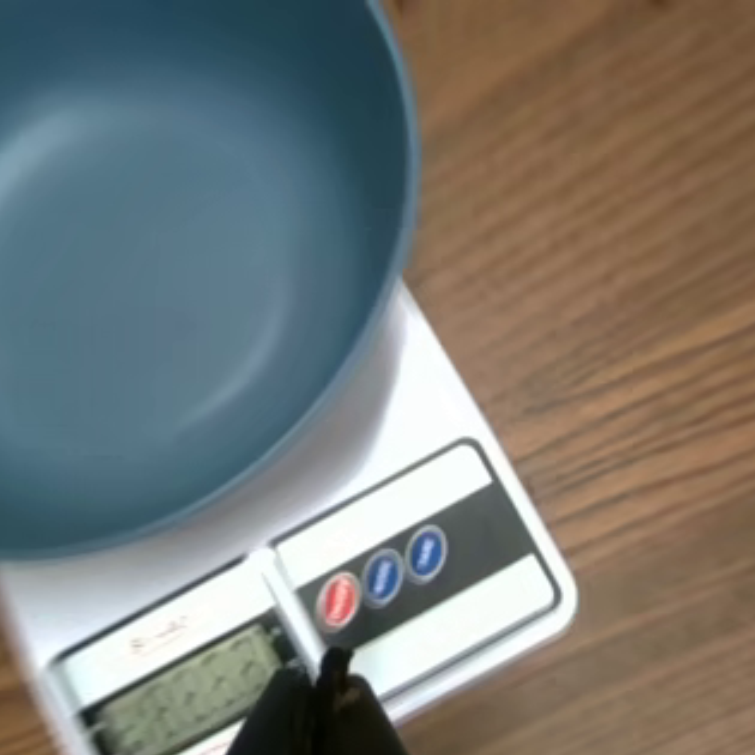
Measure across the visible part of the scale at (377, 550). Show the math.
Actual span ≈ 15.4 cm
Edges: (40, 709), (499, 449)
Span in pixels = √((499 - 40)² + (709 - 449)²) = 528 px
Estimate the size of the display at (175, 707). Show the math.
Actual span ≈ 5.7 cm
Edges: (104, 747), (276, 653)
Span in pixels = √((276 - 104)² + (747 - 653)²) = 196 px
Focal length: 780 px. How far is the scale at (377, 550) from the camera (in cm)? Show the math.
Distance = focal length · actual span / span in pixels = 780 · 15.4 / 528 = 22.8 cm
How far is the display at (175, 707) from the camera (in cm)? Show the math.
Distance = focal length · actual span / span in pixels = 780 · 5.7 / 196 = 22.7 cm
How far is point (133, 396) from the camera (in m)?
0.232
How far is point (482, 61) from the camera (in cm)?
27.8
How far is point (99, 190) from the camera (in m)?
0.240
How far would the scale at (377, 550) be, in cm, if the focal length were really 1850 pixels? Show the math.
Distance = focal length · actual span / span in pixels = 1850 · 15.4 / 528 = 54.0 cm
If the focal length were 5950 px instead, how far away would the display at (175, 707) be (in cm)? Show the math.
Distance = focal length · actual span / span in pixels = 5950 · 5.7 / 196 = 173.0 cm
